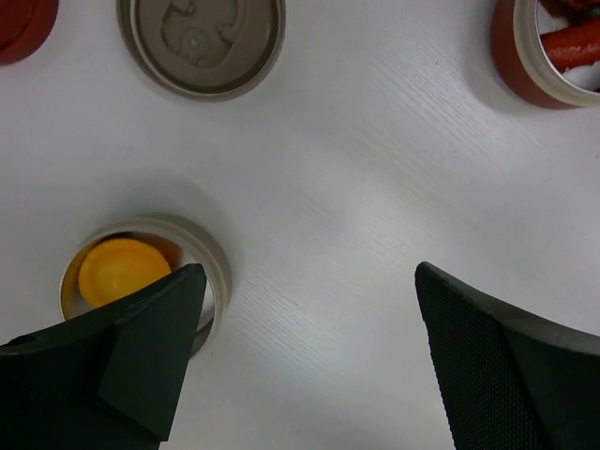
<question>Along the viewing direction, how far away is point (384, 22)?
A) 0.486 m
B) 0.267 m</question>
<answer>B) 0.267 m</answer>
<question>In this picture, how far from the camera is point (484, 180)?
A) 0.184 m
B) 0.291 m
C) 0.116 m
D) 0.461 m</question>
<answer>B) 0.291 m</answer>
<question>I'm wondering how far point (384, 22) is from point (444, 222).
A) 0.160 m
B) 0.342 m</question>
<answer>A) 0.160 m</answer>
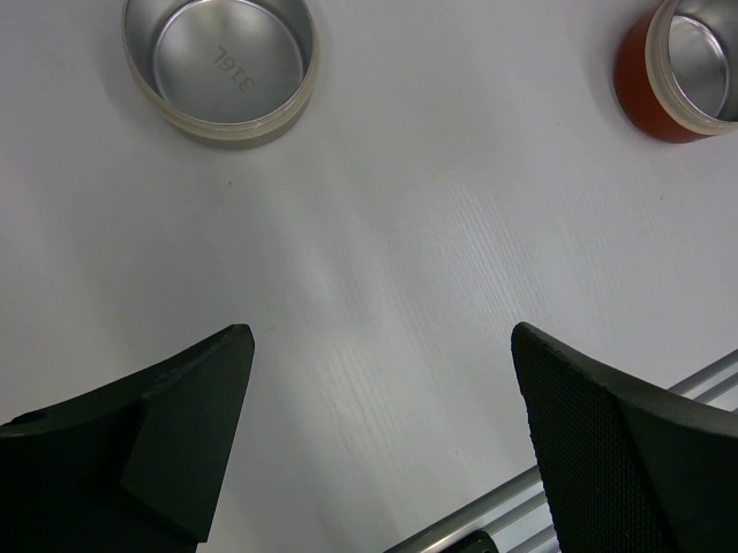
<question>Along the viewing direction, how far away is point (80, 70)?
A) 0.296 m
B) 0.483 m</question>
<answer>A) 0.296 m</answer>
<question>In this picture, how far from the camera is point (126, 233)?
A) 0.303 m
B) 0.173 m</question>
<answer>A) 0.303 m</answer>
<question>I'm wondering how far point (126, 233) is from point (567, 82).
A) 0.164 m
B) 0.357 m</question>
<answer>B) 0.357 m</answer>
